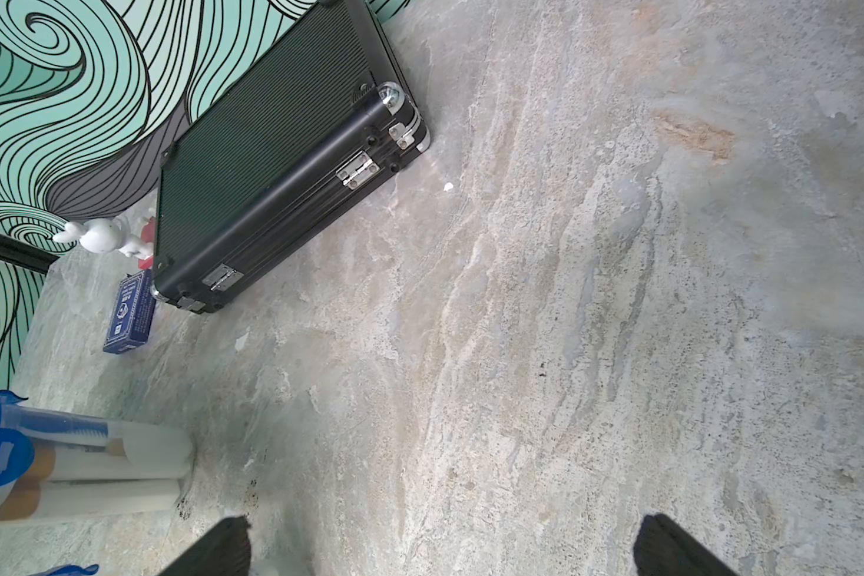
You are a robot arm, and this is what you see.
* **fingertip offset to the black ribbed briefcase:** left: 4.1 inches, up: 2.7 inches, forward: 11.9 inches
